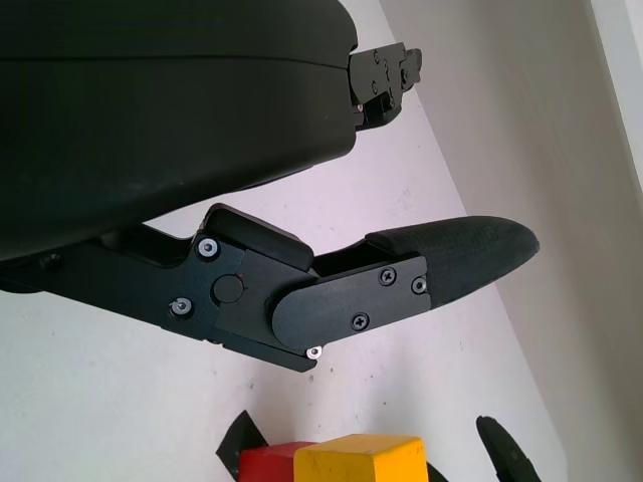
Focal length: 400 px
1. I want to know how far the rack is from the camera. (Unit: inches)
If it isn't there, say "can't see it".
can't see it
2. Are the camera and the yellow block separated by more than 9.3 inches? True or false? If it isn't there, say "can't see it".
False.
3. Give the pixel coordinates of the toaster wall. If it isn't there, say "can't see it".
can't see it
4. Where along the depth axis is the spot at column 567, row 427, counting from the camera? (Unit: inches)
30.1
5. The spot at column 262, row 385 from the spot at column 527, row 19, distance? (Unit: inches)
18.7
